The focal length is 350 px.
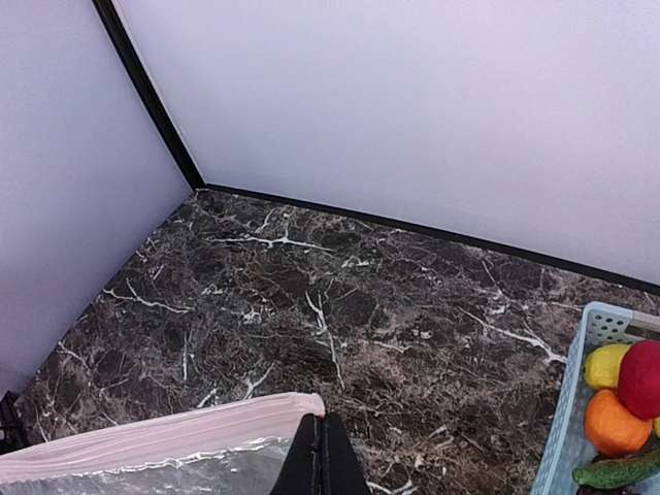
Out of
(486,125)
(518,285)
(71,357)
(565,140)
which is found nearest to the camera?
(565,140)

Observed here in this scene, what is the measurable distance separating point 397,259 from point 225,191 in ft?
1.536

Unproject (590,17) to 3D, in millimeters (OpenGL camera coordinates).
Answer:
(275, 235, -232)

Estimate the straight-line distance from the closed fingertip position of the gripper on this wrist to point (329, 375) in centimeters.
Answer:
35.9

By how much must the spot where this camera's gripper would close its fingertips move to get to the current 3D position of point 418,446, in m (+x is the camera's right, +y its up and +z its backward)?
(0.109, -0.169, -0.250)

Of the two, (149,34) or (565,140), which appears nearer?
(565,140)

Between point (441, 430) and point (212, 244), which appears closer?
point (441, 430)

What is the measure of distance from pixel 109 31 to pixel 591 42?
859 mm

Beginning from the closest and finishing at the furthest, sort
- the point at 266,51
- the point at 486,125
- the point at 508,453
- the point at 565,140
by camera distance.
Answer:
1. the point at 508,453
2. the point at 565,140
3. the point at 486,125
4. the point at 266,51

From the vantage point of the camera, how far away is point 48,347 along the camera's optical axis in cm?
61.9

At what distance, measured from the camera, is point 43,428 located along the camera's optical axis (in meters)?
0.459

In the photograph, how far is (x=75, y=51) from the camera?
541 millimetres

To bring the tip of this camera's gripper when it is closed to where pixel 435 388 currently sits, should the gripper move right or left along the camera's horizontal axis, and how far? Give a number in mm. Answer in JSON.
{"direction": "right", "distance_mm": 137}

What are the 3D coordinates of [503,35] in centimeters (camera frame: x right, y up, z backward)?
(20.3, 23.5, -30.6)

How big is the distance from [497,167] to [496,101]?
97 millimetres

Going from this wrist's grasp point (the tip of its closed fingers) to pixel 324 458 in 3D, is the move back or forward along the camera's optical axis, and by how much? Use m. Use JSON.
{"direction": "back", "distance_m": 0.023}

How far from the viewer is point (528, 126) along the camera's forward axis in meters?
0.366

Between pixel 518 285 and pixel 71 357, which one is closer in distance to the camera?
pixel 518 285

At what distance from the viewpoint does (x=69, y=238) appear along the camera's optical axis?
25.15 inches

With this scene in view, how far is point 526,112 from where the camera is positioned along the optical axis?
35.6cm

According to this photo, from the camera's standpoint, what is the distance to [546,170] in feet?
1.281

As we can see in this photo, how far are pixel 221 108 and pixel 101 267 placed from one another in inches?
17.95

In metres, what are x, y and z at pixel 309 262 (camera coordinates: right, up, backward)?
(-0.017, -0.023, -0.579)

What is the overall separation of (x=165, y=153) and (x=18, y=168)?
377 mm

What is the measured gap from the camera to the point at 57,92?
1.765 ft

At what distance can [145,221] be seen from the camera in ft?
2.640

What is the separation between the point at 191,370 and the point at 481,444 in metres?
0.410
